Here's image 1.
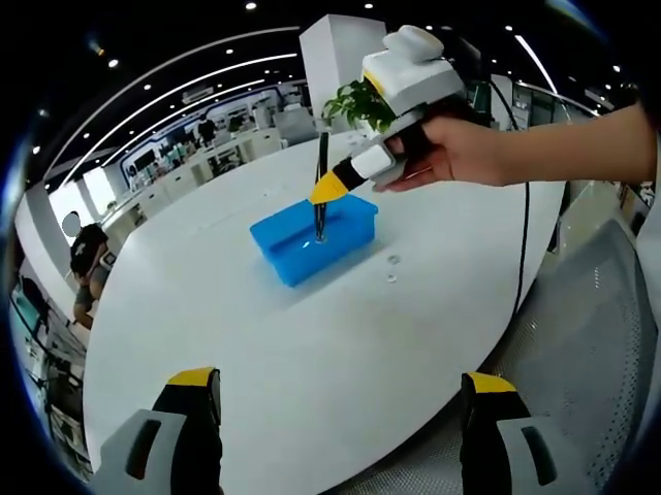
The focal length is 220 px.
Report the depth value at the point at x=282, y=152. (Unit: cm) 93.5
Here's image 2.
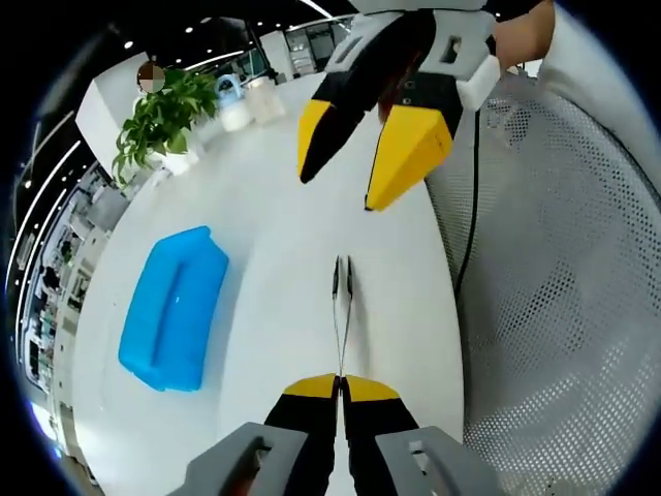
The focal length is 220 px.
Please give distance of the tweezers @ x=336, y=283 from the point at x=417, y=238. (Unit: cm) 8.6
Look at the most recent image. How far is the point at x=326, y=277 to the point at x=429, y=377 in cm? 12.0
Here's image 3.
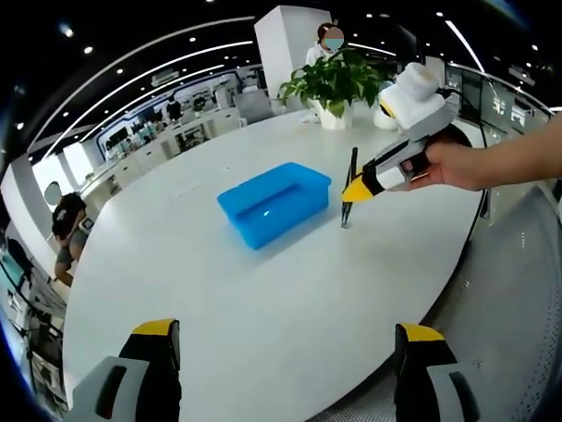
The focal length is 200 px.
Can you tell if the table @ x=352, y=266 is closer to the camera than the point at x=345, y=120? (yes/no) yes
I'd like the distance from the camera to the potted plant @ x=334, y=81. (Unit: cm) 50.9
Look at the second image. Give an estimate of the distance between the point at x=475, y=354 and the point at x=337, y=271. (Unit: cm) 13.6
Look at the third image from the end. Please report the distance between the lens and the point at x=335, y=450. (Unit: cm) 14.2
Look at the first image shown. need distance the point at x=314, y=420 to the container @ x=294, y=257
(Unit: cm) 18.7
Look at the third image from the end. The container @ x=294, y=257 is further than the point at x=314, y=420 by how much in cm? 9.7
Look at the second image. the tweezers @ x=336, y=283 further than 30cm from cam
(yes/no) no
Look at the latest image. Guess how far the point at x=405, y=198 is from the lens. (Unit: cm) 31.9
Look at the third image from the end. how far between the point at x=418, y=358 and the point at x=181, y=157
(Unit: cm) 555.2
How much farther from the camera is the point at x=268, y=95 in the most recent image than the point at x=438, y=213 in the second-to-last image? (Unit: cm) 290.2
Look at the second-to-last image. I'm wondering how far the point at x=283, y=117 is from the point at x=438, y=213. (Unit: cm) 51.9
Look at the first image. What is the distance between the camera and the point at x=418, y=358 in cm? 19.7
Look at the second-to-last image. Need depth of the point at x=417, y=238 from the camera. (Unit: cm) 19.3
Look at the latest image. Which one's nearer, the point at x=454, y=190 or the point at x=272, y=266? point at x=272, y=266
